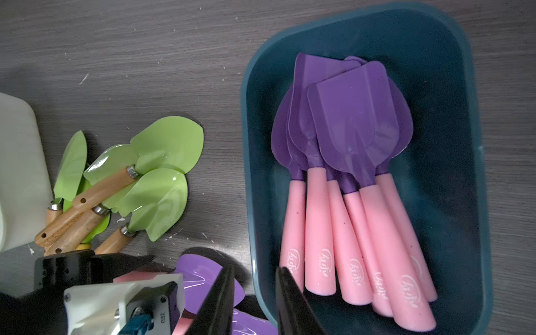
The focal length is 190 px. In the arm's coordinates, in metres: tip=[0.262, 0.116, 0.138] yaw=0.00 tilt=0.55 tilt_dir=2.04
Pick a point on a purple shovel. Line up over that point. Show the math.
Purple shovel: pixel (350, 101)
Spot straight below the gripper: (284, 227)
Offset right in the picture ≈ 0.060 m
Offset up in the picture ≈ 0.112 m
Picture right, in the arm's axes = (cos(yaw), sin(yaw)) = (cos(0.00), sin(0.00)) = (1.000, 0.000)
Picture up, in the arm's axes = (-sin(yaw), cos(yaw)) = (0.000, 1.000)
Move = offset right × picture right + offset up × picture up = 0.060 × (1.000, 0.000) + 0.112 × (0.000, 1.000) = (0.060, 0.112) m
New position = tip + move = (0.262, 0.116) + (0.060, 0.112) = (0.322, 0.228) m
Length of the move = √(0.060² + 0.112²) = 0.127 m
Lined up before moving (within 0.02 m)? 0.127 ≥ 0.02, so no
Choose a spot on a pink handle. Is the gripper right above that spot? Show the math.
Pink handle: pixel (384, 179)
Spot straight below the gripper: (284, 227)
Offset right in the picture ≈ 0.091 m
Offset up in the picture ≈ 0.045 m
Picture right, in the arm's axes = (cos(yaw), sin(yaw)) = (cos(0.00), sin(0.00)) = (1.000, 0.000)
Picture up, in the arm's axes = (-sin(yaw), cos(yaw)) = (0.000, 1.000)
Move = offset right × picture right + offset up × picture up = 0.091 × (1.000, 0.000) + 0.045 × (0.000, 1.000) = (0.091, 0.045) m
New position = tip + move = (0.262, 0.116) + (0.091, 0.045) = (0.353, 0.161) m
Length of the move = √(0.091² + 0.045²) = 0.102 m
Lined up (within 0.02 m)? 0.102 ≥ 0.02, so no
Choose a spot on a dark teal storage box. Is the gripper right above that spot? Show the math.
Dark teal storage box: pixel (406, 35)
Spot straight below the gripper: (284, 227)
Offset right in the picture ≈ 0.095 m
Offset up in the picture ≈ 0.148 m
Picture right, in the arm's axes = (cos(yaw), sin(yaw)) = (cos(0.00), sin(0.00)) = (1.000, 0.000)
Picture up, in the arm's axes = (-sin(yaw), cos(yaw)) = (0.000, 1.000)
Move = offset right × picture right + offset up × picture up = 0.095 × (1.000, 0.000) + 0.148 × (0.000, 1.000) = (0.095, 0.148) m
New position = tip + move = (0.262, 0.116) + (0.095, 0.148) = (0.357, 0.264) m
Length of the move = √(0.095² + 0.148²) = 0.176 m
Lined up (within 0.02 m)? 0.176 ≥ 0.02, so no
